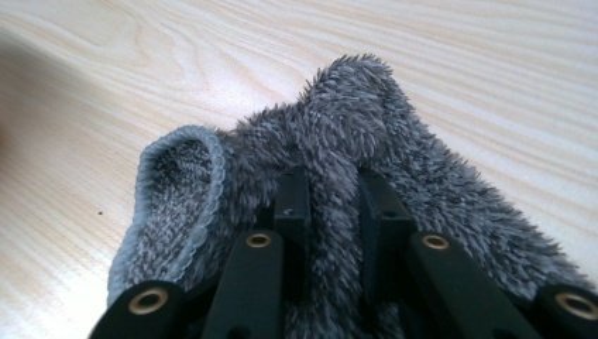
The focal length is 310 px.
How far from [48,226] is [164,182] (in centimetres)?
5.7

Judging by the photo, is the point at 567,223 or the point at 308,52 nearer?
the point at 567,223

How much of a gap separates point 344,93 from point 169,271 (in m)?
0.08

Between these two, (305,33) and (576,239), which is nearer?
(576,239)

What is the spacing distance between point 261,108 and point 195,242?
7.6cm

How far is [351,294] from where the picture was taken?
0.08 m

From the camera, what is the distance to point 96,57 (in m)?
0.16

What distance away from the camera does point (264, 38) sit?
0.538ft

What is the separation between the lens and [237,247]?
0.07m

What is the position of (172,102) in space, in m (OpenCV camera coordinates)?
(-0.059, -0.032, 0.144)

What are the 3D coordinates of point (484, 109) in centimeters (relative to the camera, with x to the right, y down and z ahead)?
(8.4, -2.7, 13.8)

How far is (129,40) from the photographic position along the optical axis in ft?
0.55

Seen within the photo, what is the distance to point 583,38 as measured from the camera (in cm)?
15.8

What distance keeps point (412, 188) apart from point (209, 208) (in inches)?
2.44

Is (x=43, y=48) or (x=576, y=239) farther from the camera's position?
(x=43, y=48)

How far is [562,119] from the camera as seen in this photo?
0.439ft

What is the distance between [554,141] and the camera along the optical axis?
128 mm

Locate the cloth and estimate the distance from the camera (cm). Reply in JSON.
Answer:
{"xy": [353, 106], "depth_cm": 10.2}
